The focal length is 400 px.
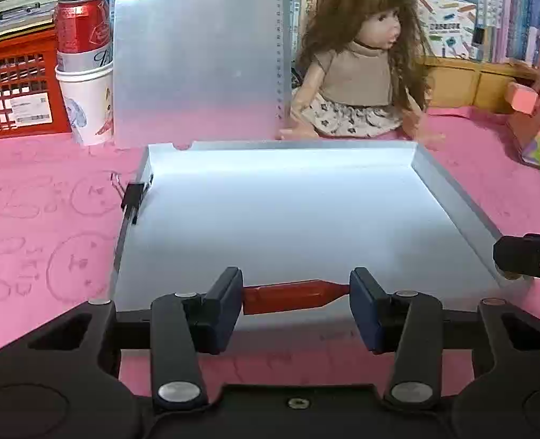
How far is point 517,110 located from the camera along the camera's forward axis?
1.511 ft

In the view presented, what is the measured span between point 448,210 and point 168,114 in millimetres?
328

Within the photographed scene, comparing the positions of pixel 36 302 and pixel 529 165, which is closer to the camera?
pixel 36 302

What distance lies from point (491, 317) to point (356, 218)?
0.275 metres

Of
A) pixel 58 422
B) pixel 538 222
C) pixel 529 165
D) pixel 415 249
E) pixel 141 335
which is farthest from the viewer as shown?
pixel 529 165

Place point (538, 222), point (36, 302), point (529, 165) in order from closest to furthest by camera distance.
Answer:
point (36, 302)
point (538, 222)
point (529, 165)

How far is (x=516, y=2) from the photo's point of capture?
522mm

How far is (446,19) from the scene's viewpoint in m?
0.509

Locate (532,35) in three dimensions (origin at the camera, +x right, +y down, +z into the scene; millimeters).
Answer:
(495, -338, 572)

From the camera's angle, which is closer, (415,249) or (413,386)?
(413,386)

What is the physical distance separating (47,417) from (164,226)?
28.4 cm

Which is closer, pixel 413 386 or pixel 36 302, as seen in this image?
pixel 413 386

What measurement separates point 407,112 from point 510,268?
1.100ft

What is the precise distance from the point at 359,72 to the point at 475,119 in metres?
0.253

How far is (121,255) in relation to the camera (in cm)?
26.6

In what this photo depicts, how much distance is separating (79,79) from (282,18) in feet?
0.849

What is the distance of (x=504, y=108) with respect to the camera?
0.589 metres

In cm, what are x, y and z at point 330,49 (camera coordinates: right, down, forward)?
(7.4, -20.9, 45.6)

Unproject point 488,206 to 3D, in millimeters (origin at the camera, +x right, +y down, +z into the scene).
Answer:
(237, -10, 387)

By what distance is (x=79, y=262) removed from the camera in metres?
0.293

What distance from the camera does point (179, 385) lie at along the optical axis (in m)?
0.065

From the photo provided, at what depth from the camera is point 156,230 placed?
0.324 m

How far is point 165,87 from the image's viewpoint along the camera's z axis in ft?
1.435
